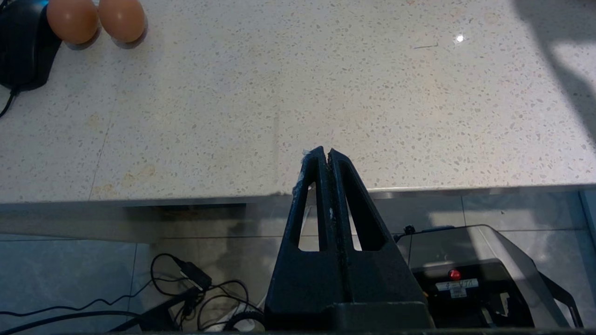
> Depth to the spot at (392,173), please.
a. 53 centimeters b. 28 centimeters
b.
> i need the depth for the spot at (593,234)
a. 155 centimeters b. 69 centimeters c. 232 centimeters d. 104 centimeters
d.
> For this image, is the spot at (494,148) less than 20 centimeters away from the camera?
a. No b. Yes
a.
